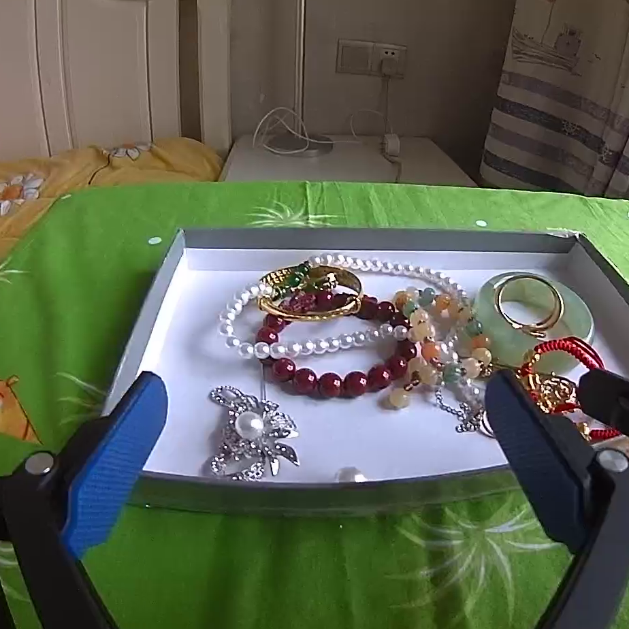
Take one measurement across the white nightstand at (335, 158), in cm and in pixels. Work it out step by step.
True size ≈ 50.6 cm
Endpoints: (228, 156), (452, 161)
Size in pixels = sqrt((452 - 228)^2 + (161 - 156)^2) = 224 px
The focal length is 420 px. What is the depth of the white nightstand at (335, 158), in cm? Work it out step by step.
Depth = focal length * true size / size in pixels = 420 * 50.6 / 224 = 94.9 cm
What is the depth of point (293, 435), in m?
0.166
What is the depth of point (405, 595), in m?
0.113
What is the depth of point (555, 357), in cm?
19.4
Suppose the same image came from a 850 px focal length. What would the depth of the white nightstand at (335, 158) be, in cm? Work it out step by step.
Depth = focal length * true size / size in pixels = 850 * 50.6 / 224 = 192.0 cm
